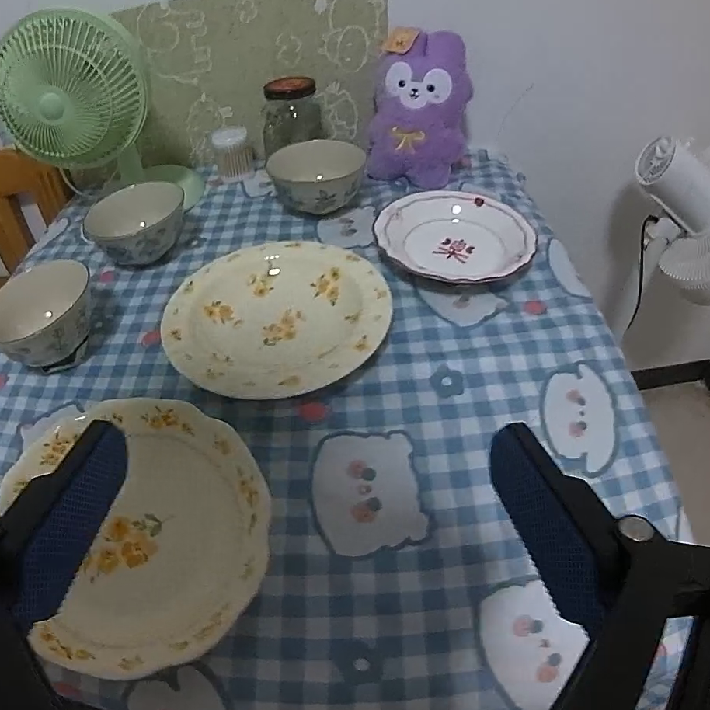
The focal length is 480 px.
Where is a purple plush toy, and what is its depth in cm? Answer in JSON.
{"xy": [417, 138], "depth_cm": 59.2}
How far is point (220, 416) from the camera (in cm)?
37.5
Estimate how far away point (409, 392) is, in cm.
37.4
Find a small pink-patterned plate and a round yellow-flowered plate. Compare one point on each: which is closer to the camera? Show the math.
Small pink-patterned plate: at (451, 236), depth ~ 52.6 cm
Round yellow-flowered plate: at (274, 320), depth ~ 45.0 cm
Compare the depths: 45.0 < 52.6
Closer to the camera: round yellow-flowered plate
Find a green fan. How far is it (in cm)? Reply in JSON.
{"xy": [67, 78], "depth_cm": 43.9}
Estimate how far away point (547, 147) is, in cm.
70.3
